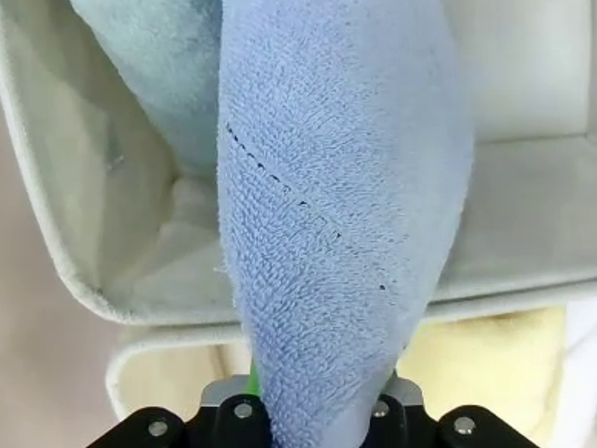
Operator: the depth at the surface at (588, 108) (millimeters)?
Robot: It's roughly 297 mm from the lens.
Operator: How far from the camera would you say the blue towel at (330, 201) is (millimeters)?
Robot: Close to 113 mm.
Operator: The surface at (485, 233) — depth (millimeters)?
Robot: The surface at (485, 233) sits about 234 mm away.
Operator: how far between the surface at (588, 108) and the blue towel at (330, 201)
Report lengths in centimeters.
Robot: That's roughly 26 cm.
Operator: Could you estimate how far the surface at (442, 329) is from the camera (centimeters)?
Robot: 21 cm from the camera.
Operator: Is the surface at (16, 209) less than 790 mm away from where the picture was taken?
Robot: Yes
